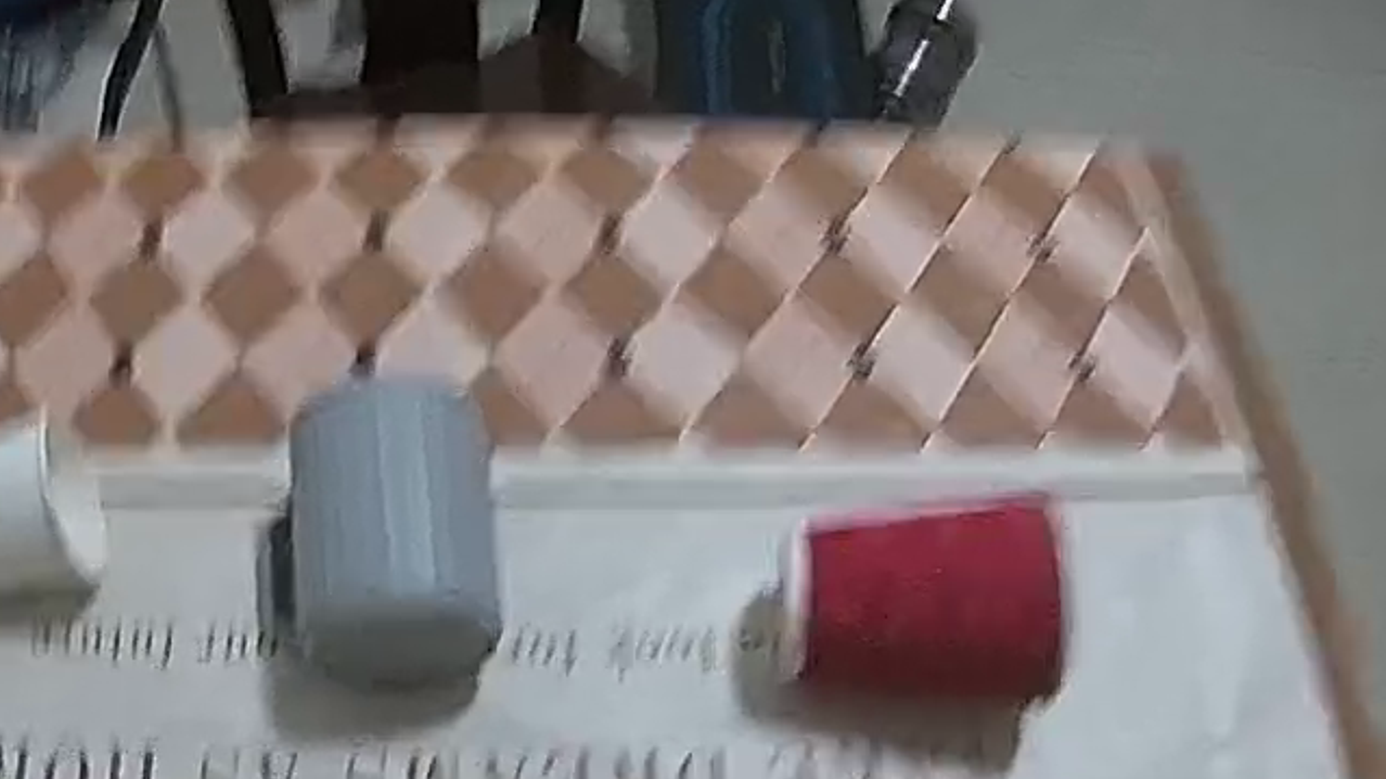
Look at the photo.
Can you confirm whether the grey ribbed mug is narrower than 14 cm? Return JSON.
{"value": true}
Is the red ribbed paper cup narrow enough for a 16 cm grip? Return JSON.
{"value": true}
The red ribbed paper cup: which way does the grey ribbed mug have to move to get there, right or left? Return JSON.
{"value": "right"}
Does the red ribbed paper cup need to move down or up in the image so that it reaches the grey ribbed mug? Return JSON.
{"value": "up"}
